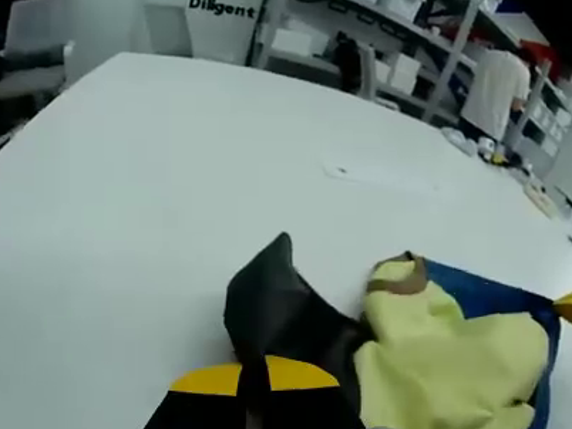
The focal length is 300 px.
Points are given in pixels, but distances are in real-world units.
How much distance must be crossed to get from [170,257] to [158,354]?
0.085m

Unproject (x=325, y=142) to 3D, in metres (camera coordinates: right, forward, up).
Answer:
(0.071, 0.525, 0.127)

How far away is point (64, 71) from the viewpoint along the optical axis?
1.236m

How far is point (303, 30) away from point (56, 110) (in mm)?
2063

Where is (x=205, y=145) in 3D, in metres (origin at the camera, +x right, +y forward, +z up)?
(-0.106, 0.387, 0.093)

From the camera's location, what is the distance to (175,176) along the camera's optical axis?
0.314m

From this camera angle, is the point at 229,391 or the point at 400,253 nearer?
the point at 229,391

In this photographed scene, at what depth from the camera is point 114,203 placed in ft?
0.827

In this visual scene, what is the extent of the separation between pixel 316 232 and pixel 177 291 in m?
0.160

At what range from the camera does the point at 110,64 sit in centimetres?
60.3

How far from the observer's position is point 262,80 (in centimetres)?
78.2

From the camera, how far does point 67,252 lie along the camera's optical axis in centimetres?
19.4

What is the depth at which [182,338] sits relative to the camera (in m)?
0.179

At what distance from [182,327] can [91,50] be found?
2.340 m

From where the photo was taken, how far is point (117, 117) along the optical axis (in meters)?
0.387

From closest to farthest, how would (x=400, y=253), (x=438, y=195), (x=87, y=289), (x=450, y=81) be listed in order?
(x=87, y=289) < (x=400, y=253) < (x=438, y=195) < (x=450, y=81)

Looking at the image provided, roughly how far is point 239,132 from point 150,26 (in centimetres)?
142.2

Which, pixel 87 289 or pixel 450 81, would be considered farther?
pixel 450 81

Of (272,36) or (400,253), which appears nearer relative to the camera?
(400,253)

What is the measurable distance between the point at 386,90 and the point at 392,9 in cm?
66.9

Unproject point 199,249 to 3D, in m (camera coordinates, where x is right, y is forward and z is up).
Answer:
(-0.072, 0.246, -0.029)

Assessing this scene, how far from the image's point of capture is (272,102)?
624 millimetres

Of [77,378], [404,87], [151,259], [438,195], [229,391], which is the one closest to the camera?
[229,391]
